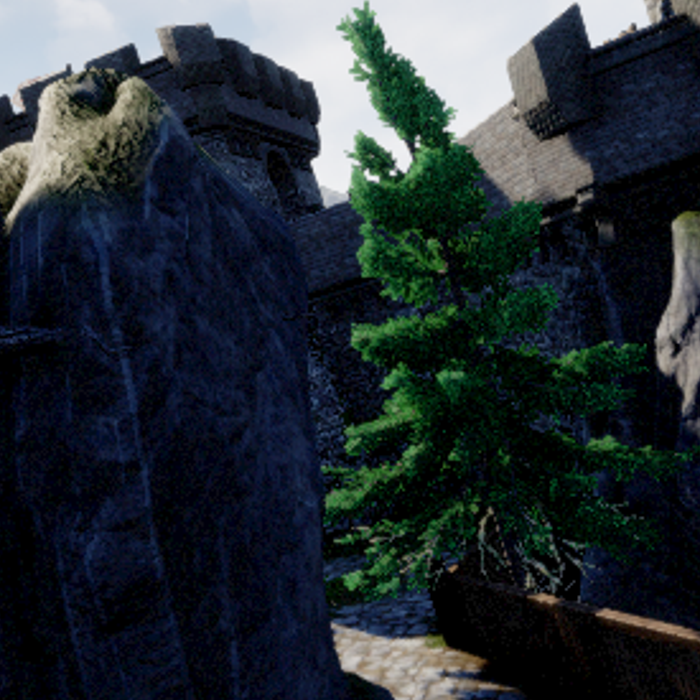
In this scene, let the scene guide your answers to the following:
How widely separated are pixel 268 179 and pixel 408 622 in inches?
774

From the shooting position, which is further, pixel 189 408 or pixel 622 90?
pixel 622 90

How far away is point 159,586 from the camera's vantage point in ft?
7.80

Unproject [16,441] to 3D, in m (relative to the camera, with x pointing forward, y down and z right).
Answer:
(2.49, 0.27, -0.96)

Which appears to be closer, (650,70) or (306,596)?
(306,596)

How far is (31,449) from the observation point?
8.09ft

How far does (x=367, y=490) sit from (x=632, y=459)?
427cm

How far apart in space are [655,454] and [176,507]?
1246 cm

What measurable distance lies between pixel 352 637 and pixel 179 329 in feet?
42.0

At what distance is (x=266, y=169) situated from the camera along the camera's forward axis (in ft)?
100

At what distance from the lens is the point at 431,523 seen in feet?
41.0

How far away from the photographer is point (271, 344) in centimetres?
333

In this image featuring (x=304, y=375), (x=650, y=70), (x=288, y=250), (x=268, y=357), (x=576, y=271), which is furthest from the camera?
(x=576, y=271)

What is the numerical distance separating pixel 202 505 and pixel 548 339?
64.5 feet

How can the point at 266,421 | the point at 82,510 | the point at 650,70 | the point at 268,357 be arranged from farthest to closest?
the point at 650,70 → the point at 268,357 → the point at 266,421 → the point at 82,510

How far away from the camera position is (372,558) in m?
12.5

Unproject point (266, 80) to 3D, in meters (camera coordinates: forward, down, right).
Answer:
(30.95, -10.17, -3.05)

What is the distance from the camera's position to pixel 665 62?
15.0m

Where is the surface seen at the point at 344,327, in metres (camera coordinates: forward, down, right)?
(29.26, -0.83, -0.08)

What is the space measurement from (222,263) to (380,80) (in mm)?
11027

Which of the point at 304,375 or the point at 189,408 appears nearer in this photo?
the point at 189,408

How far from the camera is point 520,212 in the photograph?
484 inches

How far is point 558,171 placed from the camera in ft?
56.8
